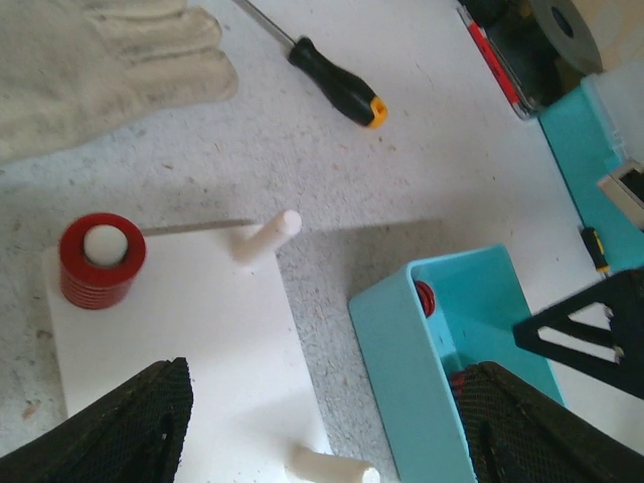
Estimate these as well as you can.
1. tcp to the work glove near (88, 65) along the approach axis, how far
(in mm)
I'd say 159 mm.
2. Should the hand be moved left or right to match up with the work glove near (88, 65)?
left
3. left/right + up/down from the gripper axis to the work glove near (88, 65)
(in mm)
It's 133 mm left and 69 mm up.
